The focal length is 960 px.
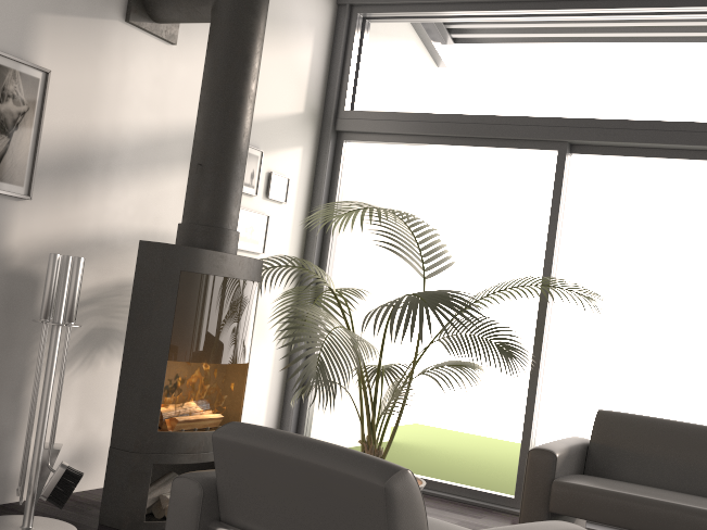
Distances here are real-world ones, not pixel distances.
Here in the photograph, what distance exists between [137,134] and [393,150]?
3046mm

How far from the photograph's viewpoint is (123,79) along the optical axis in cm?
468

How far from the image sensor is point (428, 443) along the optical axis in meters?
8.17

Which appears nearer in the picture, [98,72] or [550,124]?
[98,72]

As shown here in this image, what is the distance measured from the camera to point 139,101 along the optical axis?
15.7ft

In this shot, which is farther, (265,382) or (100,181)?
(265,382)

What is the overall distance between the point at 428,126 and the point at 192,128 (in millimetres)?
1634

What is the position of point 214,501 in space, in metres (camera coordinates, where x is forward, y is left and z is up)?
(2.74, 0.39, -0.67)

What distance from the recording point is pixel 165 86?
497cm

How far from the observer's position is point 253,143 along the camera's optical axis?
5752mm

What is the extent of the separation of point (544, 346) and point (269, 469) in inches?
137

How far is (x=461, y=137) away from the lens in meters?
6.07

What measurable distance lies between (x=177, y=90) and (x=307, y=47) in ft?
4.55

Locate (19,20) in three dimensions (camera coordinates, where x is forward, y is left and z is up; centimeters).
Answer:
(407, 142, 104)

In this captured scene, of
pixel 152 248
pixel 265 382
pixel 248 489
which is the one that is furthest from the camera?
pixel 265 382

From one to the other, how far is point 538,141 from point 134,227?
250 centimetres

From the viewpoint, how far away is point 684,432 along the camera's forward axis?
486 cm

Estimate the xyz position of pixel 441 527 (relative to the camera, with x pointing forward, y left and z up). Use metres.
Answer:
(3.07, -0.28, -0.84)

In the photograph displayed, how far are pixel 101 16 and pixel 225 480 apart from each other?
2653mm

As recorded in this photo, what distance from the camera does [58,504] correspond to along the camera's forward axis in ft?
12.7

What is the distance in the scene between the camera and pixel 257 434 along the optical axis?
2.62 meters

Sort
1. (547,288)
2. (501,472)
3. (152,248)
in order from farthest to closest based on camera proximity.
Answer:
(501,472) > (547,288) > (152,248)

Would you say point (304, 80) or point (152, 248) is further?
point (304, 80)
